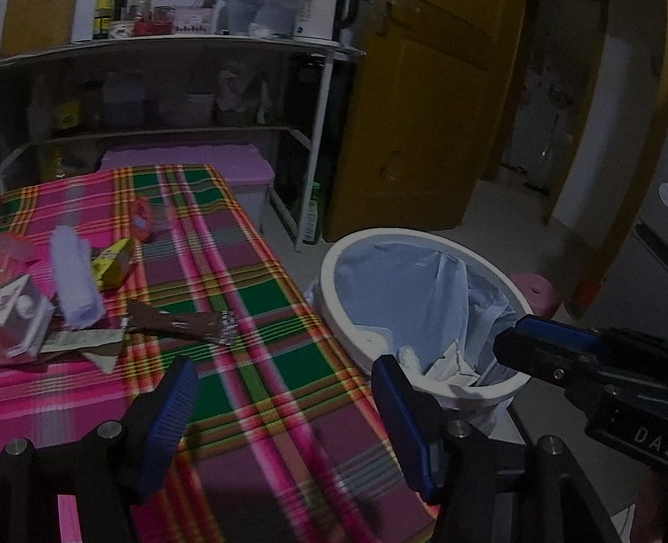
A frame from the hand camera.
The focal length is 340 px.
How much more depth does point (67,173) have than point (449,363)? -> About 546 millimetres
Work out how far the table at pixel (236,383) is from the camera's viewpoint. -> About 213 millimetres
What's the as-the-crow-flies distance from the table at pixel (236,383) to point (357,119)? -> About 1027 millimetres
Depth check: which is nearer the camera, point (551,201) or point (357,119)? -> Point (357,119)
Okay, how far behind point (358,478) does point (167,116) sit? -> About 816 millimetres
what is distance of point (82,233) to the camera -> About 295 millimetres
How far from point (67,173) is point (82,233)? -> About 993 millimetres
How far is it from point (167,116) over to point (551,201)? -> About 2557 millimetres
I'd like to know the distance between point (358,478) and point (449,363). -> About 242 millimetres
